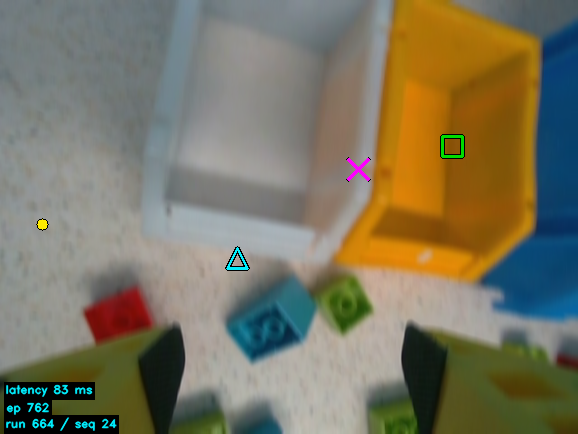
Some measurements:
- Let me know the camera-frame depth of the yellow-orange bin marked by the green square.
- 30.5 cm
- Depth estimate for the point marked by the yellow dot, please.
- 21.7 cm
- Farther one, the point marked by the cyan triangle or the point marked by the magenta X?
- the point marked by the cyan triangle
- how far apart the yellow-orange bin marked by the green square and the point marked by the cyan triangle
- 20.7 cm
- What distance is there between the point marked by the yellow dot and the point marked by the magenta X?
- 19.6 cm
